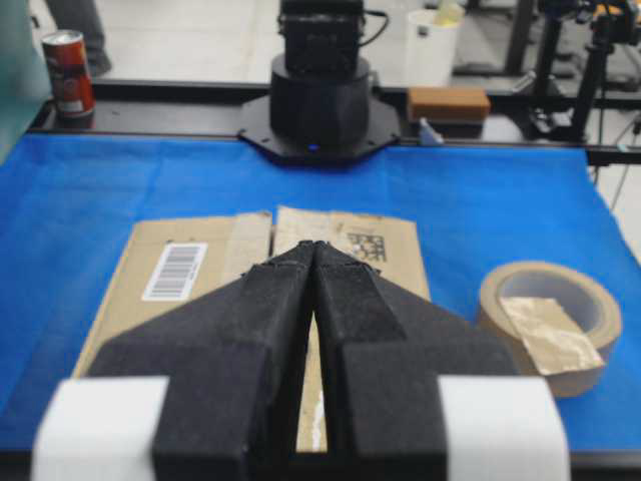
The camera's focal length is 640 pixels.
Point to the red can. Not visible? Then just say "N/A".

x=67, y=69

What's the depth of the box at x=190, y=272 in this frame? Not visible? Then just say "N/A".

41.4 cm

